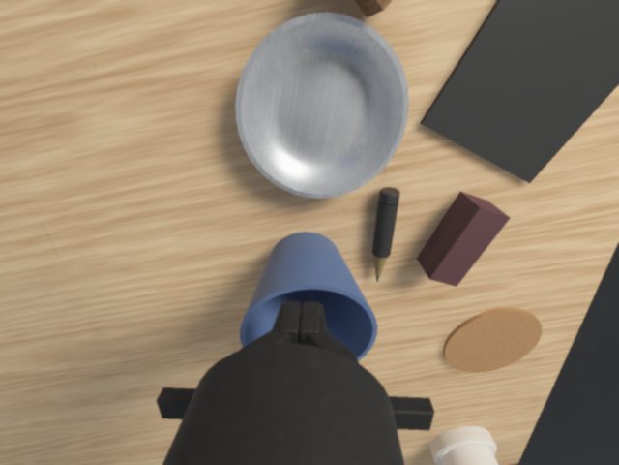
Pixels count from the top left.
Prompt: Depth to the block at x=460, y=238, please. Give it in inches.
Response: 8.3 inches

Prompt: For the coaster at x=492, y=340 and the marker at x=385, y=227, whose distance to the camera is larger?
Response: The coaster

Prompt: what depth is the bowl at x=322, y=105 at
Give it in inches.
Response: 7.1 inches

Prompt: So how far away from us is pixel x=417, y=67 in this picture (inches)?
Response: 6.9 inches

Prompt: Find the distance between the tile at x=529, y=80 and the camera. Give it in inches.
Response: 7.1 inches

